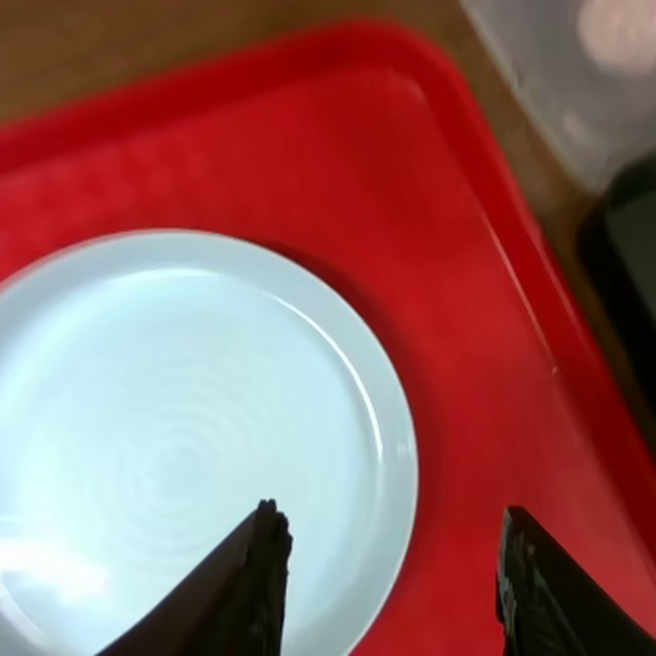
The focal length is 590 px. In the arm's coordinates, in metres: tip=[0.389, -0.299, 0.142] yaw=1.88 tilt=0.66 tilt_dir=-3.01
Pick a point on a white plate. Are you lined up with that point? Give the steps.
White plate: at (161, 389)
Spot straight below the gripper: (342, 481)
Error right in the image: about -0.073 m
Error up in the image: about 0.036 m
Image right, in the arm's axes = (cos(yaw), sin(yaw)) = (cos(1.88), sin(1.88)) = (-0.304, 0.953)
Image up, in the arm's axes = (-sin(yaw), cos(yaw)) = (-0.953, -0.304)
Move = error right * image right + error up * image up = -0.073 * (-0.304, 0.953) + 0.036 * (-0.953, -0.304) = (-0.012, -0.081) m
Goal = tip + move = (0.389, -0.299) + (-0.012, -0.081) = (0.377, -0.380) m
Distance to move = sqrt((-0.012)^2 + (-0.081)^2) = 0.082 m
Lined up (within 0.02 m)? 0.082 >= 0.02, so no
